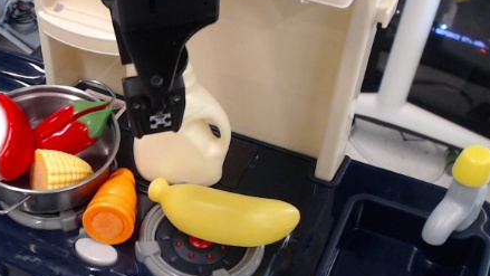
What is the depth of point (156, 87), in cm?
30.0
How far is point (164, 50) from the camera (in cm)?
30.9
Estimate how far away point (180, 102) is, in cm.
32.1
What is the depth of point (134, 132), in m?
0.34
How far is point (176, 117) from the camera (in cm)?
33.2
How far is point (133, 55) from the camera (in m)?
0.31
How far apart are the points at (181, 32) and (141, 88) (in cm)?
3.2
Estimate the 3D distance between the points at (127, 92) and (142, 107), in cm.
1.0
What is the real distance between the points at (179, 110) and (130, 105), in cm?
2.5
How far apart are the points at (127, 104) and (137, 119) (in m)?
0.01
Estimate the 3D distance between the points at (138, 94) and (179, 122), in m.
0.03
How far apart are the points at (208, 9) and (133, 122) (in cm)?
6.4
